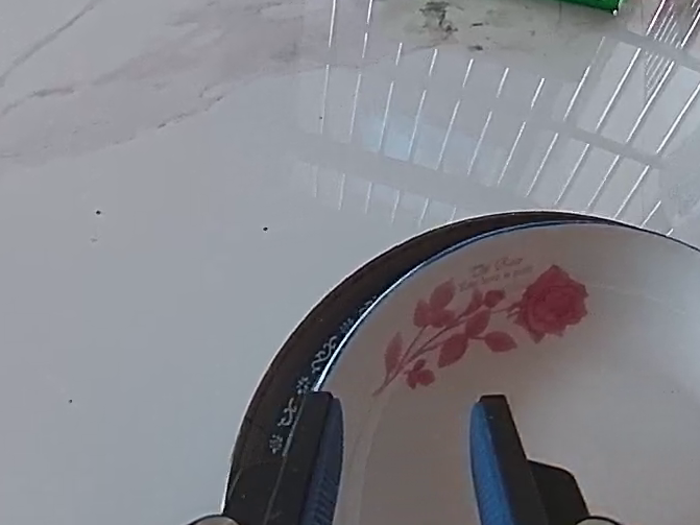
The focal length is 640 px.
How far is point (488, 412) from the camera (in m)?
0.11
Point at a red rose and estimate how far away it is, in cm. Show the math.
Position in the image: (556, 303)
Edge pixels: (525, 328), (579, 281)
Apparent size = sqrt((579 - 525)^2 + (328 - 281)^2) = 72 px
True size: about 2.2 cm
Depth = focal length * true size / apparent size = 640 * 2.2 / 72 = 19.6 cm
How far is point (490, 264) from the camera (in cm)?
18.1
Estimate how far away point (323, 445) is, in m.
0.10
